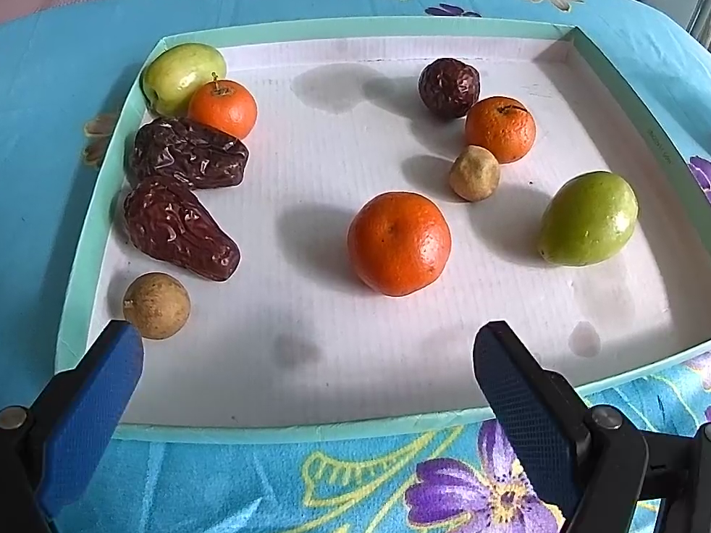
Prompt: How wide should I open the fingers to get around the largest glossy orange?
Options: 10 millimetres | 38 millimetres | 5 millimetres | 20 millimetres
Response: 38 millimetres

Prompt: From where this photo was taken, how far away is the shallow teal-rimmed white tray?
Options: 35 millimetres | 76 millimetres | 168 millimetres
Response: 168 millimetres

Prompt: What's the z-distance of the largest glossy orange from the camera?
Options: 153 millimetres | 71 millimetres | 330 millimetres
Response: 153 millimetres

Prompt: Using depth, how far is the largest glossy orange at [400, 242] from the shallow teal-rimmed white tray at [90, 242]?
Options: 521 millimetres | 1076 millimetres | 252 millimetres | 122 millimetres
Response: 122 millimetres

